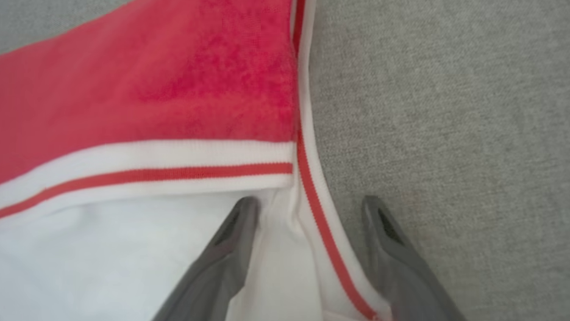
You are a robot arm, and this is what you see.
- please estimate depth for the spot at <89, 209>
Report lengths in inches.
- 4.2 in
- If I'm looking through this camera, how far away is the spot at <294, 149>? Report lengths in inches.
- 3.9 in
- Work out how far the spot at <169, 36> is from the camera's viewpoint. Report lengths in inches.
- 4.0 in
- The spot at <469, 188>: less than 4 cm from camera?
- no
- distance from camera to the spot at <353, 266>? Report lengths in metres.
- 0.091 m
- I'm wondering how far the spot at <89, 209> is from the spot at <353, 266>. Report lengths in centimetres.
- 9.0 cm
